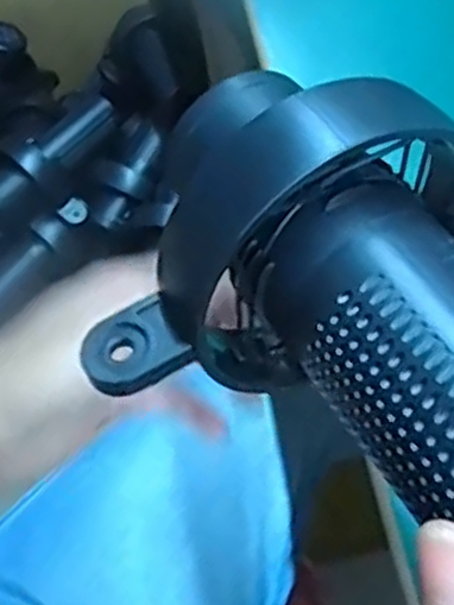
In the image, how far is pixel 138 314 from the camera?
0.740 feet

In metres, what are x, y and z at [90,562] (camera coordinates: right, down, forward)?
(-0.082, 0.156, 0.523)

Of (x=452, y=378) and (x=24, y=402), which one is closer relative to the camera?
(x=452, y=378)

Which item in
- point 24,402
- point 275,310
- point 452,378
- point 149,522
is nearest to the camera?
point 452,378

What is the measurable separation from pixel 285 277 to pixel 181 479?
36.7cm

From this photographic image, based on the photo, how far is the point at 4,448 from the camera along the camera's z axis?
0.331 meters

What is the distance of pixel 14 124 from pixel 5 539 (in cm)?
51.7

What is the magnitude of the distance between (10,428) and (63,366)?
0.106 ft

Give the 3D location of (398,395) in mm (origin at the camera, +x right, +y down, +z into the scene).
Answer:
(39, 21, 186)

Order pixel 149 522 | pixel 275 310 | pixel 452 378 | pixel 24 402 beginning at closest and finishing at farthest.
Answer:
pixel 452 378 → pixel 275 310 → pixel 24 402 → pixel 149 522

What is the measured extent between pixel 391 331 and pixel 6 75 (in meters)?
0.854

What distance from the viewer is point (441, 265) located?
19.8 cm

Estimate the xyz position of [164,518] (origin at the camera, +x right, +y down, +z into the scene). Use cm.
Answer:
(-3.9, 13.5, 53.9)

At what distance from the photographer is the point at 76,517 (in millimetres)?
541

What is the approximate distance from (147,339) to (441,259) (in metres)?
0.081

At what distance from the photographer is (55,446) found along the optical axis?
349 mm

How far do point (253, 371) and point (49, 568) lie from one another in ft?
1.057

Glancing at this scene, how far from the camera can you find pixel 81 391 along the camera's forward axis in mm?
333

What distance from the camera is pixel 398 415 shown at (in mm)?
187

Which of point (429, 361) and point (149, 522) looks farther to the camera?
point (149, 522)

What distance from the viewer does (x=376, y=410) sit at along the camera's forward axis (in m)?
0.191

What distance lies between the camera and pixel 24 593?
515 millimetres
